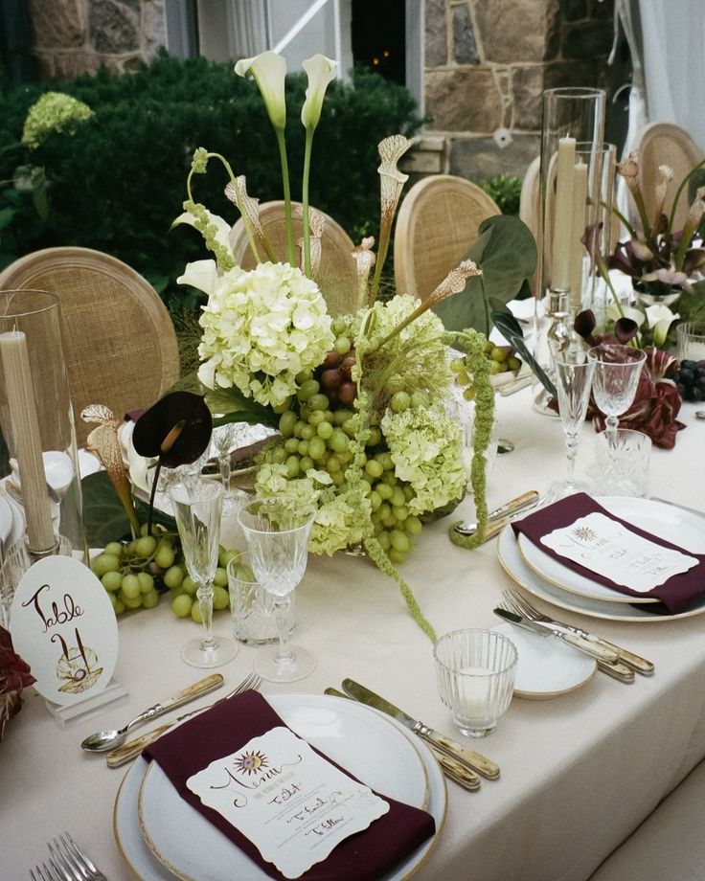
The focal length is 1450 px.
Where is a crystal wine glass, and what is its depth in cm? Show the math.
Pixel: (201, 562)
Endpoints: (195, 478), (209, 666)
Size in the image = √((209 − 195)² + (666 − 478)²) = 189 px
Physical size ≈ 21.1 cm
Depth = focal length × physical size / size in the image = 1450 × 21.1 / 189 = 161.9 cm
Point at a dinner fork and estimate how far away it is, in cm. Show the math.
Pixel: (161, 729)
Endpoints: (107, 761), (261, 677)
Size in the image = √((261 − 107)² + (761 − 677)²) = 175 px
Physical size ≈ 18.3 cm
Depth = focal length × physical size / size in the image = 1450 × 18.3 / 175 = 151.6 cm
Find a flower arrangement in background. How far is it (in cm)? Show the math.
Pixel: (338, 363)
Endpoints: (238, 66), (434, 636)
Size in the image = √((434 − 238)² + (636 − 66)²) = 603 px
Physical size ≈ 74.3 cm
Depth = focal length × physical size / size in the image = 1450 × 74.3 / 603 = 178.7 cm
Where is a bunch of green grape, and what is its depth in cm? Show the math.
Pixel: (333, 445)
Endpoints: (310, 376), (406, 553)
Size in the image = √((406 − 310)² + (553 − 376)²) = 201 px
Physical size ≈ 24.9 cm
Depth = focal length × physical size / size in the image = 1450 × 24.9 / 201 = 179.6 cm
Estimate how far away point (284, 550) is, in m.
1.601
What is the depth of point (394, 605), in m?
1.769
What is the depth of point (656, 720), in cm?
160.5
